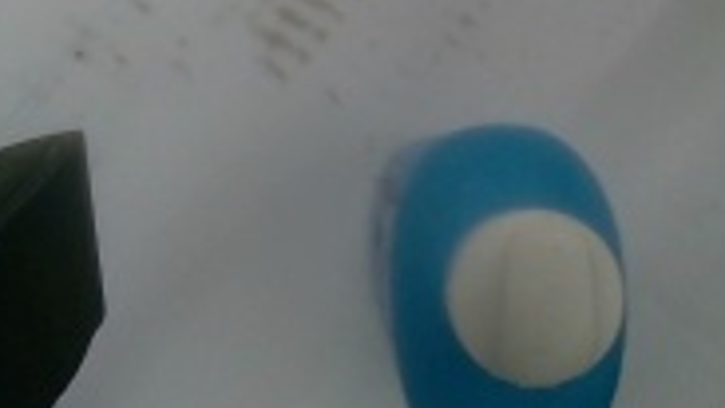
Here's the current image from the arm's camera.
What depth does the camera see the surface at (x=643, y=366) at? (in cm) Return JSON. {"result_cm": 35.4}
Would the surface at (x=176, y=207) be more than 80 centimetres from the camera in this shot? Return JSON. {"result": false}
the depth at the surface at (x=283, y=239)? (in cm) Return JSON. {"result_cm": 34.9}
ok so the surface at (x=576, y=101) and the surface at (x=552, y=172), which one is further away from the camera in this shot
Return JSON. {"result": "surface at (x=576, y=101)"}
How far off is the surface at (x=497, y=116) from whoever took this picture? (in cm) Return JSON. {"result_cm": 34.8}
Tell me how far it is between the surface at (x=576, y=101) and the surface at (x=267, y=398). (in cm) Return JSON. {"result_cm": 17.2}
